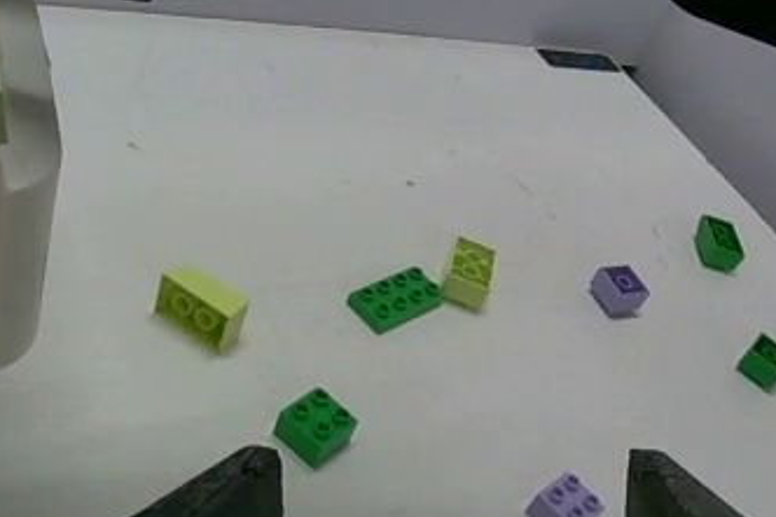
which direction does the lavender lego seen at (564,508) have to move sideways to be centered in the pic?
left
What's the sideways direction that gets the gripper in line with the yellow-green lego seen at (197,298)?
left
If the robot picked up the yellow-green lego seen at (197,298), which way would it have to carry it in the image to reach the lavender lego seen at (564,508), down or up?
down
